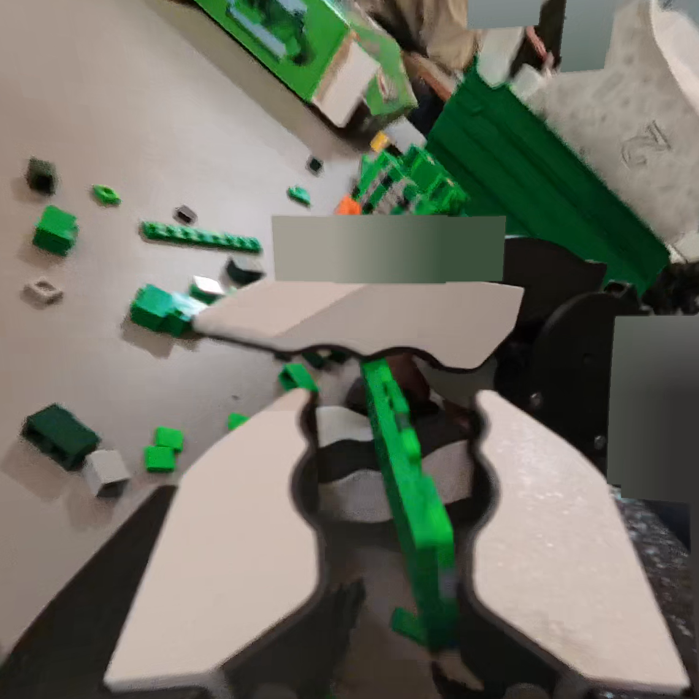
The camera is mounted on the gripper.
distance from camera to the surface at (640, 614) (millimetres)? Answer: Somewhere near 61 mm.
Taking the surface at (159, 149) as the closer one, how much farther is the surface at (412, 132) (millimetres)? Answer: Close to 479 mm.
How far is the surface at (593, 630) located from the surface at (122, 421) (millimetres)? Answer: The distance is about 148 mm.
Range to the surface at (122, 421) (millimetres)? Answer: Roughly 163 mm.
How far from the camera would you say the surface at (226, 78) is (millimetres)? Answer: Roughly 454 mm.
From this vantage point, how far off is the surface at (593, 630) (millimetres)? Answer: The camera is 59 mm from the surface at (593, 630).
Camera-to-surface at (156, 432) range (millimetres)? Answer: I'd say 165 mm.
